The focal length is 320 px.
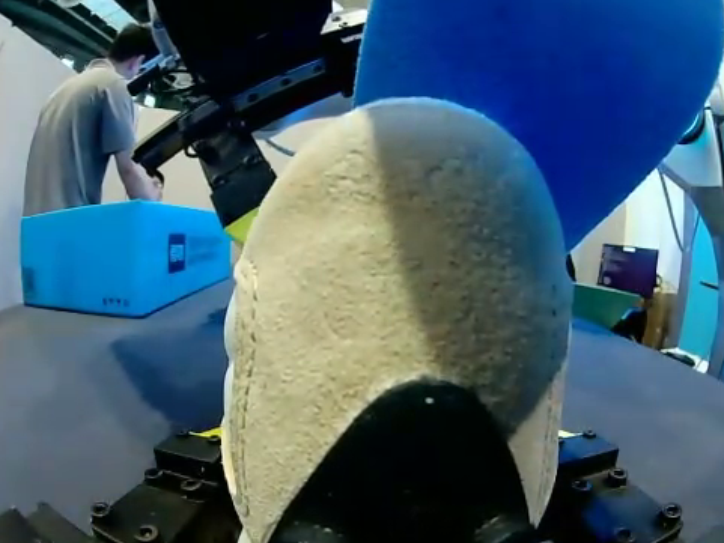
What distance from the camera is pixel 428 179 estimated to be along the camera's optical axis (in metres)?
0.054

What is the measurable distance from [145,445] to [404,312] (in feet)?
0.509

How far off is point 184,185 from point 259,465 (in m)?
2.726

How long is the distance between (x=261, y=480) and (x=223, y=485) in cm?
2.6

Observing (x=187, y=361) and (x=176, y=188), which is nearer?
(x=187, y=361)

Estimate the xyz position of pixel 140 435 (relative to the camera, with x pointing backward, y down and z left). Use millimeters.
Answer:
(-122, 83, 121)

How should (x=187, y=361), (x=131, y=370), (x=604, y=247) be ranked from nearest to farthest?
(x=131, y=370), (x=187, y=361), (x=604, y=247)

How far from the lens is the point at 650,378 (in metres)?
0.200

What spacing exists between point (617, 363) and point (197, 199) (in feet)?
9.004

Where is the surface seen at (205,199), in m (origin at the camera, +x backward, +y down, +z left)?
(-2.383, -0.615, 1.306)

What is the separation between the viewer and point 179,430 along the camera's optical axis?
13.5 centimetres

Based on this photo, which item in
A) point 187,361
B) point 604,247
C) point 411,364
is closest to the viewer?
point 411,364

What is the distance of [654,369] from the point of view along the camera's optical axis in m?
0.218

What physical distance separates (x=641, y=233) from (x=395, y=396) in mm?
3258

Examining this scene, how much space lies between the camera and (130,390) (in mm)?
164

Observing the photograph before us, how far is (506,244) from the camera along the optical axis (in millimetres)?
54

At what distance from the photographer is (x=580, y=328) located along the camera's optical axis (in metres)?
0.380

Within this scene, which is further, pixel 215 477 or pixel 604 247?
pixel 604 247

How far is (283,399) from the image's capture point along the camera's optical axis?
5.5 centimetres

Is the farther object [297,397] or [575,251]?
[575,251]

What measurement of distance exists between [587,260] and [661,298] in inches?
29.32

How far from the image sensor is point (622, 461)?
105mm

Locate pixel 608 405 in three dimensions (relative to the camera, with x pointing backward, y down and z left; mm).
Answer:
(-167, 96, -181)
